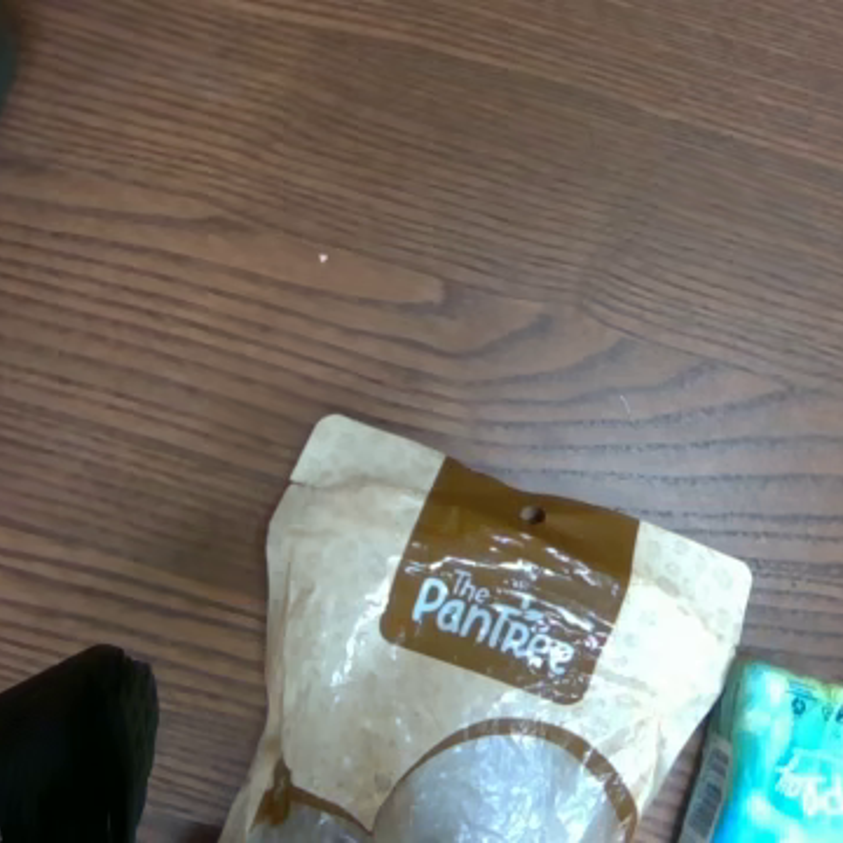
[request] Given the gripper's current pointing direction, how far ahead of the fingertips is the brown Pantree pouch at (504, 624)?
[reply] Looks like 10.9 cm.
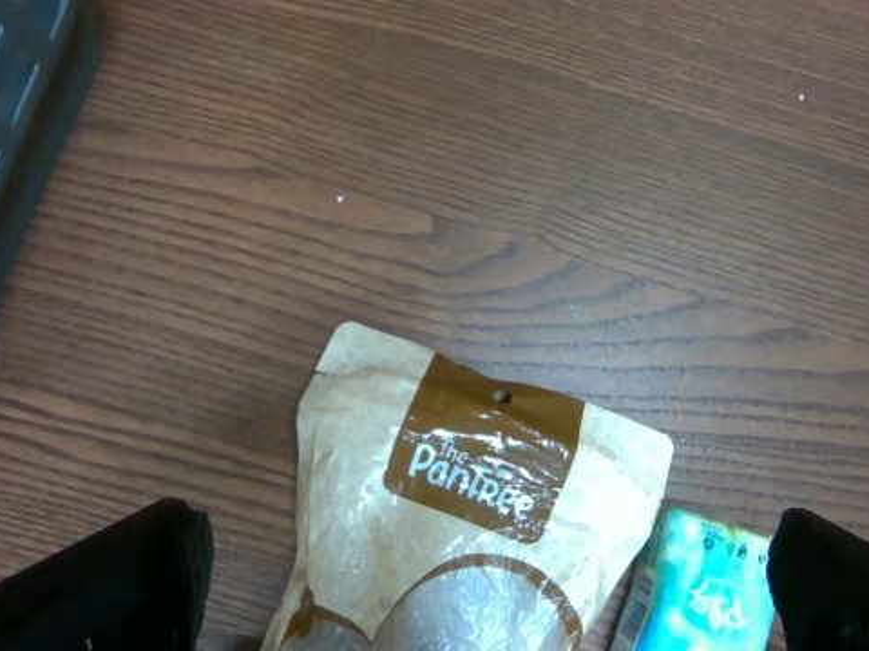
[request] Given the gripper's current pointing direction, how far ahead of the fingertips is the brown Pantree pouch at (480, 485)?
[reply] Looks like 10.8 cm.
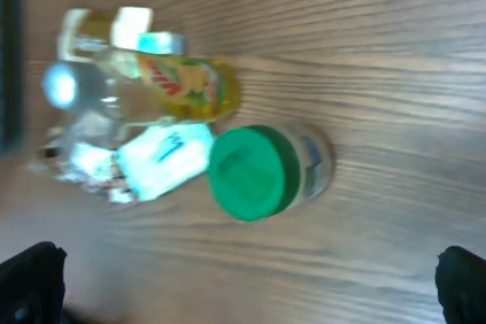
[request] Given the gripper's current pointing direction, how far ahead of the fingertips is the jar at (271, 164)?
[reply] Looks like 14.0 cm.
